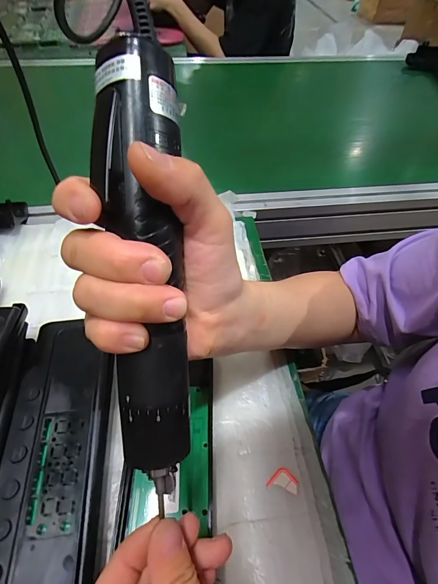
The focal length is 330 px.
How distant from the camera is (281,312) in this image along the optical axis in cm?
23.4

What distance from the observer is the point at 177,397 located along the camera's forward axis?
0.495 ft

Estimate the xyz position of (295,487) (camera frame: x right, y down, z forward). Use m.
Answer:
(0.058, 0.149, 0.249)

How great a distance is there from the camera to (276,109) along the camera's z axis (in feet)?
3.162

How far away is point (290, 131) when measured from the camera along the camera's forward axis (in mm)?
1050

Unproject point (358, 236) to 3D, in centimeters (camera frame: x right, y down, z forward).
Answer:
(23.1, -9.2, 54.1)

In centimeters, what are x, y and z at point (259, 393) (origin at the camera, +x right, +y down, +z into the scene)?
(3.6, 9.2, 29.7)

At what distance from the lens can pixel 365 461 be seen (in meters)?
0.335

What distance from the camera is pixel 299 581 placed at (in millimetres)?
215

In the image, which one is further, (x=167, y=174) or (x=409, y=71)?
(x=409, y=71)

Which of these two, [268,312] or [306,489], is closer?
[268,312]

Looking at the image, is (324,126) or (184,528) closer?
(184,528)

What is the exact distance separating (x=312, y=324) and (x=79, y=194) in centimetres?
21.8

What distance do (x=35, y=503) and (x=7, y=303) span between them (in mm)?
219

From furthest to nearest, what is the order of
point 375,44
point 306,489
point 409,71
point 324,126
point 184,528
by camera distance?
point 375,44
point 324,126
point 409,71
point 306,489
point 184,528

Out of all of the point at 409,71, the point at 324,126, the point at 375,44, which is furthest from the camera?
the point at 375,44

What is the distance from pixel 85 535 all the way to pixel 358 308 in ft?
0.910

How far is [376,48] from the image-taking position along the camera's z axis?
126.8 cm

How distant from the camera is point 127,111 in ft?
0.461

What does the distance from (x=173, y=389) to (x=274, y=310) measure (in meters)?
0.103

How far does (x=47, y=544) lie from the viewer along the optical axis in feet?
0.648

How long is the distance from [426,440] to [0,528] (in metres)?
0.290

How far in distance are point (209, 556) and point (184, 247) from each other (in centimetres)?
16.4
